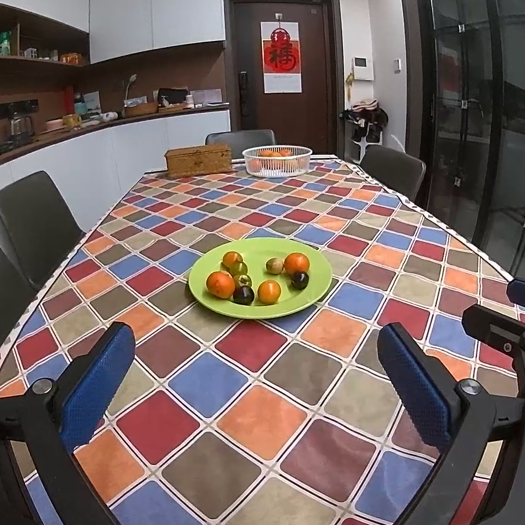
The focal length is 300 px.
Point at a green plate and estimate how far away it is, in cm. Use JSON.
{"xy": [310, 299], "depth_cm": 38.6}
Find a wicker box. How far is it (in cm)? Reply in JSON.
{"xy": [198, 160], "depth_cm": 107.7}
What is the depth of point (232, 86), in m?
2.13
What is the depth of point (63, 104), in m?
1.78
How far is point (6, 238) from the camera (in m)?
0.78
